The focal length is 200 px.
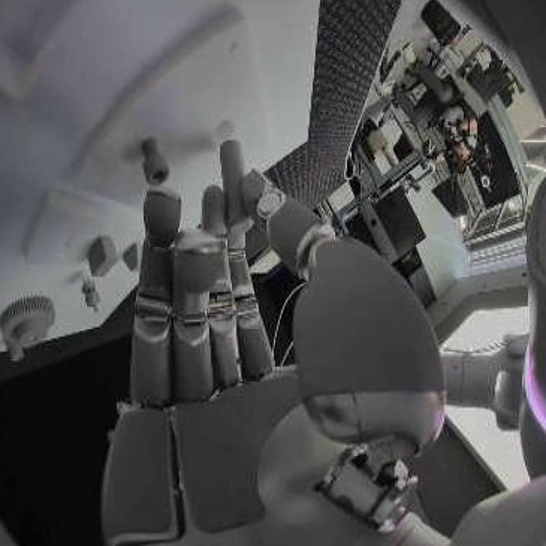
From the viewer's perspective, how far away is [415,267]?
3.03 metres

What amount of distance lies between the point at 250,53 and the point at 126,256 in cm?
16.7

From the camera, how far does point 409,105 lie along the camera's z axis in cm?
157.0

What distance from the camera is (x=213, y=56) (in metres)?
0.08

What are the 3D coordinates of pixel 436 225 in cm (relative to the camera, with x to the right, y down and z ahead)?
(262.8, -58.9, 255.1)

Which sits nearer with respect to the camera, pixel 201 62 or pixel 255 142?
pixel 201 62

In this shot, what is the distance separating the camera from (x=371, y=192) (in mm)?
1030

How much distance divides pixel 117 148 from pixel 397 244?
1.26 metres

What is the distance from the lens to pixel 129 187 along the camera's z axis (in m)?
0.11

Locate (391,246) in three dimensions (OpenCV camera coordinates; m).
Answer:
(0.688, -0.120, 1.040)

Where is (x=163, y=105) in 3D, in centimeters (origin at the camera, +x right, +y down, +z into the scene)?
(-6.0, -7.2, 8.4)

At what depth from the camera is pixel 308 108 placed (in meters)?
0.17

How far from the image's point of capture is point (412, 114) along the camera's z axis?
1569 millimetres

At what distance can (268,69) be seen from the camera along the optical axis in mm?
108

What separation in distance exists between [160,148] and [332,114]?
8.03 inches

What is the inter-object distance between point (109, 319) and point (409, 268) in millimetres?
3883

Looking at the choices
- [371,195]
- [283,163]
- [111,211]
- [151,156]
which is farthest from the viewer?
[371,195]

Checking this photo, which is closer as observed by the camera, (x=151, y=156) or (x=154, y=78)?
(x=154, y=78)

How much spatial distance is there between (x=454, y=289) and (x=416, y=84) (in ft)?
9.26

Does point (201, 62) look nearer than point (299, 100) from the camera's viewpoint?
Yes

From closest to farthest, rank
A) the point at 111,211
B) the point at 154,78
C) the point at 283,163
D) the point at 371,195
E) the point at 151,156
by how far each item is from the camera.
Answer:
the point at 154,78
the point at 151,156
the point at 111,211
the point at 283,163
the point at 371,195

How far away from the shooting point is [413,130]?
6.074 ft

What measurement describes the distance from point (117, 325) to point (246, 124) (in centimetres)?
42.0
